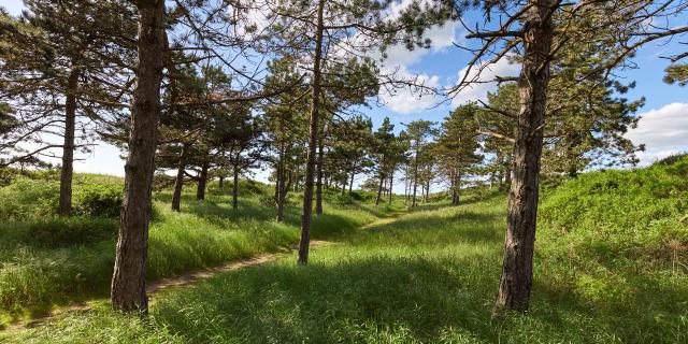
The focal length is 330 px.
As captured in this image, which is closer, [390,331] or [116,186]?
[390,331]

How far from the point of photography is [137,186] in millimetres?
4574

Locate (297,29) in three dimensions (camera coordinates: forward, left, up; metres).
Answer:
(8.65, 1.21, 3.68)

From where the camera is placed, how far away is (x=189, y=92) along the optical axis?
712 cm

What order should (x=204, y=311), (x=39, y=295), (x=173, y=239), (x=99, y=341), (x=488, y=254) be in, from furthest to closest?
(x=173, y=239), (x=488, y=254), (x=39, y=295), (x=204, y=311), (x=99, y=341)

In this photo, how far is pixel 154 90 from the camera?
15.4 feet

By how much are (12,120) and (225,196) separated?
16.6m

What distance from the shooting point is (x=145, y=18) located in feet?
15.2

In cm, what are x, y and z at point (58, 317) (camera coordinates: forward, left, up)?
(609, 520, -265)

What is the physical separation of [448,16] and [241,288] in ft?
19.2

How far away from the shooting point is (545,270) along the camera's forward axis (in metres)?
7.04

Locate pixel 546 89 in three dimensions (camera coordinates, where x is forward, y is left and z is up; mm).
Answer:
(4637, -2808, 1140)

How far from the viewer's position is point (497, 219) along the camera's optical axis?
14.7m

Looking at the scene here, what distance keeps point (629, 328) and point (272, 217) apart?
15.4 metres

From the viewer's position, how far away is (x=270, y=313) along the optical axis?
508 cm

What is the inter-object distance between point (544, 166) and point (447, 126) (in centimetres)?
2029

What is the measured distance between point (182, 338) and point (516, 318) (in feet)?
14.2

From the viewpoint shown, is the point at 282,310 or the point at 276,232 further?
the point at 276,232

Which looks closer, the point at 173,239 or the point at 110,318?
the point at 110,318

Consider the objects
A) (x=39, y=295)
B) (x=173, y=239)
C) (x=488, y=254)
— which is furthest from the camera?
(x=173, y=239)

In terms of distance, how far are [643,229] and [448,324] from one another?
7.17 m

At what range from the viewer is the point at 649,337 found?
4.32 metres

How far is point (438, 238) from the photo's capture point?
12.3 meters
